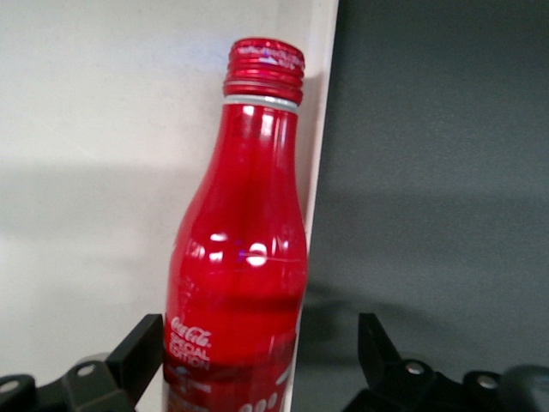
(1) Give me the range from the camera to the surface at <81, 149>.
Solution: 6.2 inches.
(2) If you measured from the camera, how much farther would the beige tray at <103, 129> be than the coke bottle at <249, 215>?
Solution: 1.9 inches.
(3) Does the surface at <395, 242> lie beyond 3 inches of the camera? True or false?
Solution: True.
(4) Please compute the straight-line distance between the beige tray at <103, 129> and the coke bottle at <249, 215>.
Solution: 3.8 inches.
